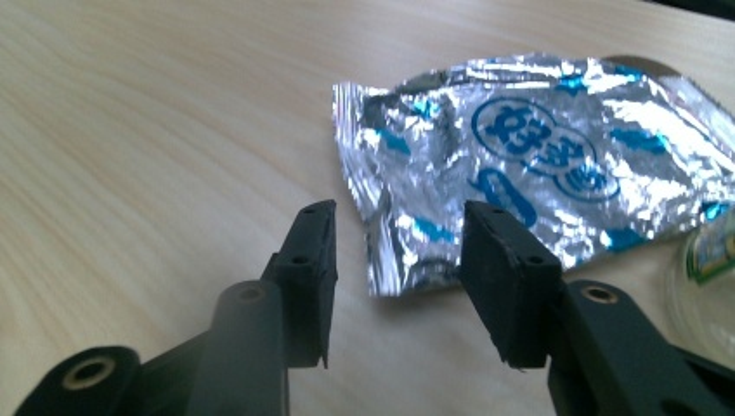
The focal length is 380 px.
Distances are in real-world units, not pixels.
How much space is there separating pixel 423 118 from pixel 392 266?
8.6cm

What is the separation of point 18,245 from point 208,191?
81 millimetres

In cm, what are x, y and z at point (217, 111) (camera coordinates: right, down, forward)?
(-8.0, -5.1, 20.0)

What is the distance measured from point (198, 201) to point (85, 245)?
48mm

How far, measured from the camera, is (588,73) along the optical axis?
179mm

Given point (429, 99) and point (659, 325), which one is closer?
point (659, 325)

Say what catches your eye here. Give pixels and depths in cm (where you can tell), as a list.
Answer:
- clear bottle (706,278)
- crumpled silver-and-blue foil wrapper (536,163): 15.3 cm

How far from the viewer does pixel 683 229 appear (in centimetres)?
13.0

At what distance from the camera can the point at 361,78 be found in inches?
8.24

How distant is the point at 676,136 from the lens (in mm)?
154

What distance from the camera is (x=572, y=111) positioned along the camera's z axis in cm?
16.7

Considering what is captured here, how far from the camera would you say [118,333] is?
13.6 cm

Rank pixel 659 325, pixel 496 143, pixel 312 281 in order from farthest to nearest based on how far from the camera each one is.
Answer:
pixel 496 143 → pixel 659 325 → pixel 312 281

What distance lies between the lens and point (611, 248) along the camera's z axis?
12.5 cm

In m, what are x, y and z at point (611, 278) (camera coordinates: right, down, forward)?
(0.082, 0.024, 0.126)

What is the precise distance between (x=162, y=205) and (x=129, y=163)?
0.036 meters

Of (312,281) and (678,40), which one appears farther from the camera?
(678,40)

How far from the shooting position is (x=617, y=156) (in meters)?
0.150
